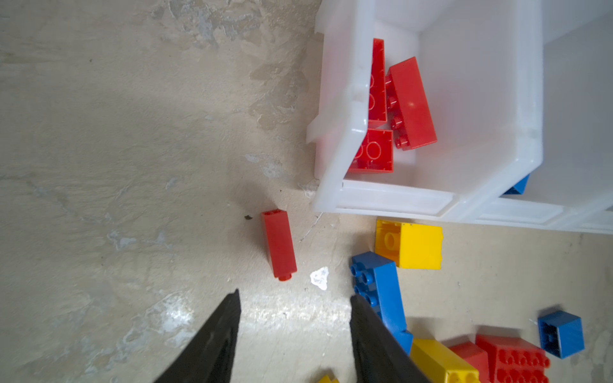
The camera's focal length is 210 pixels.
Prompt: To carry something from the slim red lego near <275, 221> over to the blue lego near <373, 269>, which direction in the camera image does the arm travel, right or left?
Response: right

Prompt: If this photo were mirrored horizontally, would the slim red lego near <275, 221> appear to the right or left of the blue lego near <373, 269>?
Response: right

